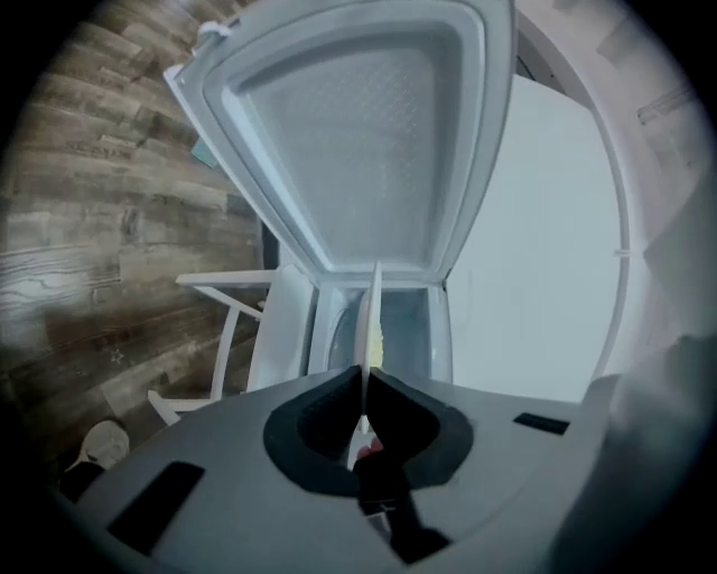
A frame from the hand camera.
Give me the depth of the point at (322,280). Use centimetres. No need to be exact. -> Approx. 31 cm.
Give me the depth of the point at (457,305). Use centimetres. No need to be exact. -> Approx. 60 cm.
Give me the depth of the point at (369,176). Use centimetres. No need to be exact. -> Approx. 13 cm.
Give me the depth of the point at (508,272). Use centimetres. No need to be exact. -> Approx. 54 cm.
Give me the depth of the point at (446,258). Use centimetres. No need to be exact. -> Approx. 22 cm.
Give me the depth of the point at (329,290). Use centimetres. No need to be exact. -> Approx. 32 cm.
